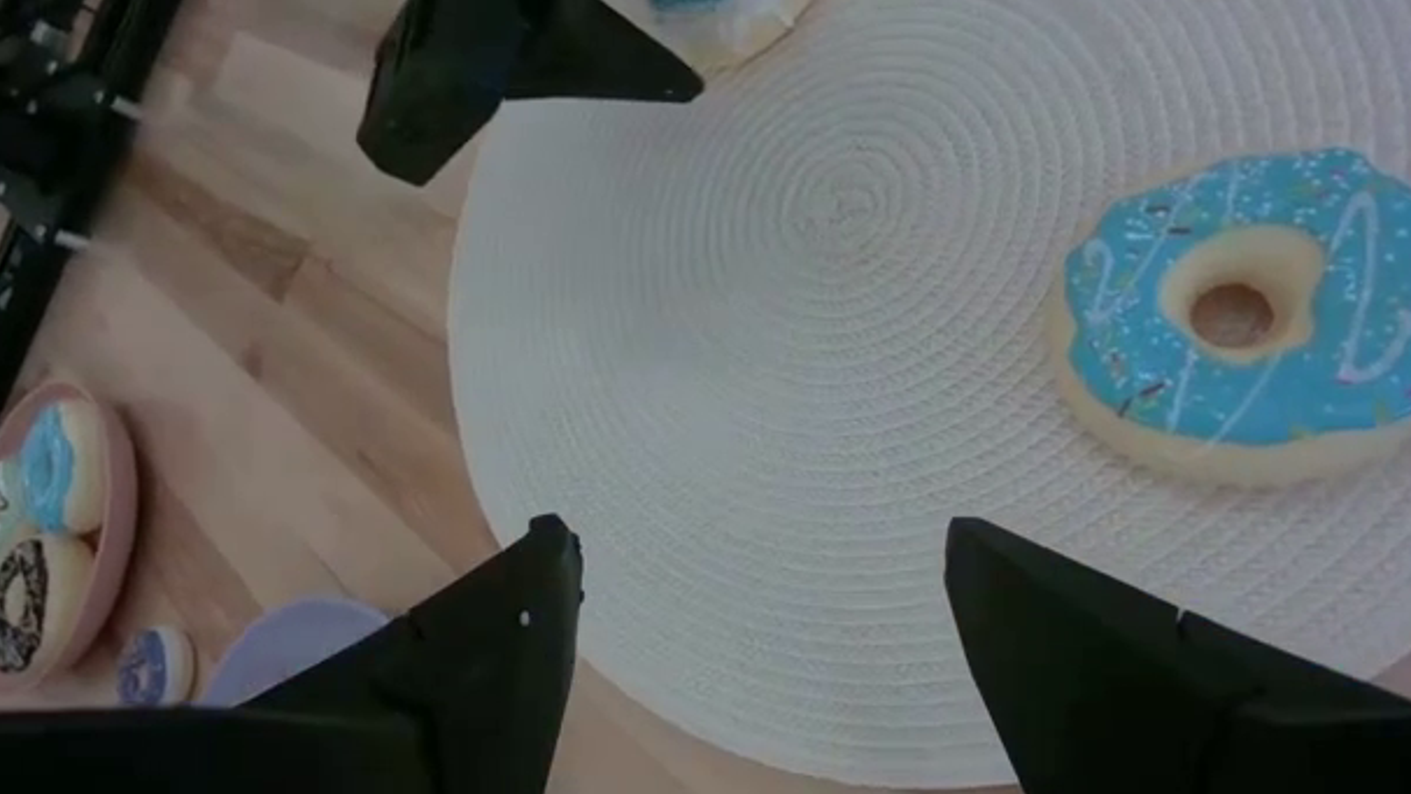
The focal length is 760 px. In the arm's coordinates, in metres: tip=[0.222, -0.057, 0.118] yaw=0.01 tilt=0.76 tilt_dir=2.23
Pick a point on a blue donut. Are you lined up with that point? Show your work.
Blue donut: at (1339, 385)
Where the gripper would land if it went straight down: (954, 564)
Offset right in the picture ≈ 0.088 m
Offset up in the picture ≈ 0.035 m
Picture right, in the arm's axes = (cos(yaw), sin(yaw)) = (cos(0.01), sin(0.01)) = (1.000, 0.010)
Picture up, in the arm's axes = (-sin(yaw), cos(yaw)) = (-0.010, 1.000)
Move = offset right × picture right + offset up × picture up = 0.088 × (1.000, 0.010) + 0.035 × (-0.010, 1.000) = (0.088, 0.036) m
Target = tip + move = (0.222, -0.057) + (0.088, 0.036) = (0.310, -0.021) m
Distance to move = √(0.088² + 0.036²) = 0.095 m
Lined up (within 0.02 m)? 0.095 ≥ 0.02, so no
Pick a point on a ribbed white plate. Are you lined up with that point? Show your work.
Ribbed white plate: at (755, 264)
Where the gripper would land if it went straight down: (954, 564)
Offset right in the picture ≈ -0.061 m
Offset up in the picture ≈ 0.106 m
Picture right, in the arm's axes = (cos(yaw), sin(yaw)) = (cos(0.01), sin(0.01)) = (1.000, 0.010)
Picture up, in the arm's axes = (-sin(yaw), cos(yaw)) = (-0.010, 1.000)
Move = offset right × picture right + offset up × picture up = -0.061 × (1.000, 0.010) + 0.106 × (-0.010, 1.000) = (-0.062, 0.105) m
Target = tip + move = (0.222, -0.057) + (-0.062, 0.105) = (0.160, 0.048) m
Distance to move = √((-0.062)² + 0.105²) = 0.122 m
Lined up (within 0.02 m)? 0.122 ≥ 0.02, so no
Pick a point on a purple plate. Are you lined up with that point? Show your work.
Purple plate: at (310, 629)
Where the gripper would land if it went straight down: (954, 564)
Offset right in the picture ≈ -0.276 m
Offset up in the picture ≈ -0.027 m
Picture right, in the arm's axes = (cos(yaw), sin(yaw)) = (cos(0.01), sin(0.01)) = (1.000, 0.010)
Picture up, in the arm's axes = (-sin(yaw), cos(yaw)) = (-0.010, 1.000)
Move = offset right × picture right + offset up × picture up = -0.276 × (1.000, 0.010) + (-0.027) × (-0.010, 1.000) = (-0.276, -0.030) m
Target = tip + move = (0.222, -0.057) + (-0.276, -0.030) = (-0.054, -0.087) m
Distance to move = √((-0.276)² + (-0.030)²) = 0.278 m
Lined up (within 0.02 m)? 0.278 ≥ 0.02, so no
